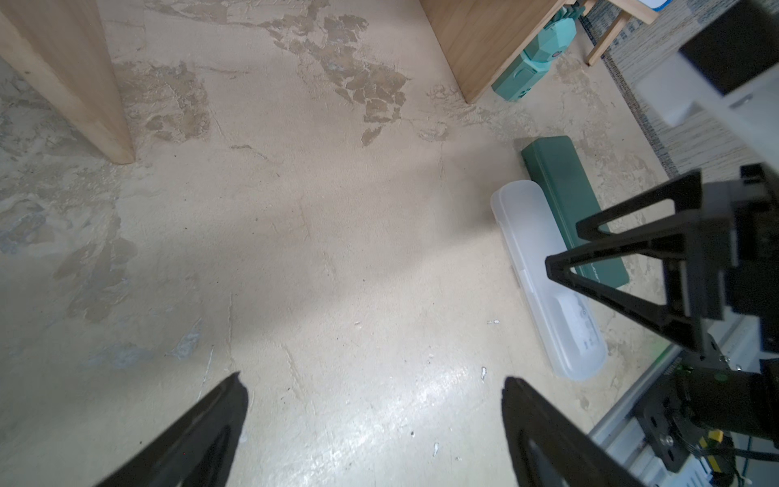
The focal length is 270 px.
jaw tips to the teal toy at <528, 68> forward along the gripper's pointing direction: 33.8 centimetres
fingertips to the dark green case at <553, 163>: 38.4 centimetres
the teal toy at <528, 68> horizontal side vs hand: right
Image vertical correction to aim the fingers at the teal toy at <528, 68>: up
